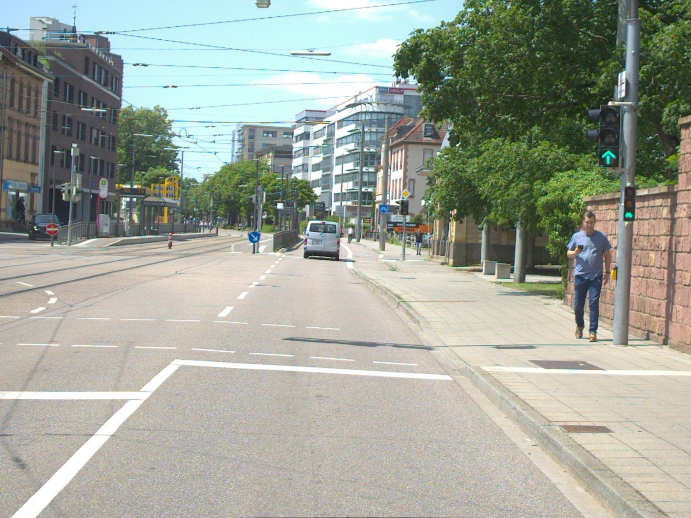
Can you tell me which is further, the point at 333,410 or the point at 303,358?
the point at 303,358

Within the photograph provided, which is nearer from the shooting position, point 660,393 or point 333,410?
point 333,410

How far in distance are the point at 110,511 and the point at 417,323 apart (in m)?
15.8

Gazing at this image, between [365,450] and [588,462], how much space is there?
1556 millimetres

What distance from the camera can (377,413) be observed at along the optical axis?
11739 millimetres

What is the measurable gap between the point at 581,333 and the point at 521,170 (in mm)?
25019

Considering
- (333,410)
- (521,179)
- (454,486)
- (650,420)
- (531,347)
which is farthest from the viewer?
(521,179)

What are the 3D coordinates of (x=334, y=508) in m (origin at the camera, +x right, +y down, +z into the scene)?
(-0.06, 1.32, 7.85)

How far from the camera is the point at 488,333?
21.4 m

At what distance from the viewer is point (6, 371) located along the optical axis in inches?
545

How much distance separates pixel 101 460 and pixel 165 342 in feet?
27.3

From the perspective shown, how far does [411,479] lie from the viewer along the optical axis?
28.7ft

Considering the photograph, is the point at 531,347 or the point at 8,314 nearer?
the point at 531,347

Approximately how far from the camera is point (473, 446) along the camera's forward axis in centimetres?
1029

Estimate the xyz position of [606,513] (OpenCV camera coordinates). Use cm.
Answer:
(139, 135, 787)

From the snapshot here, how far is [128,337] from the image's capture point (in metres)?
17.7

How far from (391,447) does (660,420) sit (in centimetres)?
231

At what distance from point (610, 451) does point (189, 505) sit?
2.90 metres

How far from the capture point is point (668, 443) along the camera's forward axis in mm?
9700

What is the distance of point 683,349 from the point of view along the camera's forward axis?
61.0 feet

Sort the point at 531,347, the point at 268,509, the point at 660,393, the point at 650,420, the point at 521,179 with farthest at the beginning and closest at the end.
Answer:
the point at 521,179 > the point at 531,347 > the point at 660,393 > the point at 650,420 > the point at 268,509

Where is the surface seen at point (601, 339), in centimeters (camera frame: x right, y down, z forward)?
(349, 108, 2020)

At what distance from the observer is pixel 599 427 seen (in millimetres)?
10491
